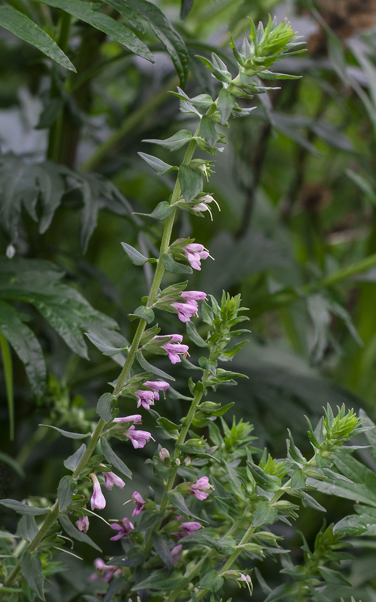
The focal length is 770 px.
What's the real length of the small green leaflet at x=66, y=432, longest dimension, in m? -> 0.015
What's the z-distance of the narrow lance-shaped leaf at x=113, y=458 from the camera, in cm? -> 22.0
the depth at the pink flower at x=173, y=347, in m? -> 0.227
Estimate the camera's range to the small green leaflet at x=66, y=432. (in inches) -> 8.9
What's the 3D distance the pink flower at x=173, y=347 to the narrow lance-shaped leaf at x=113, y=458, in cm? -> 3.6
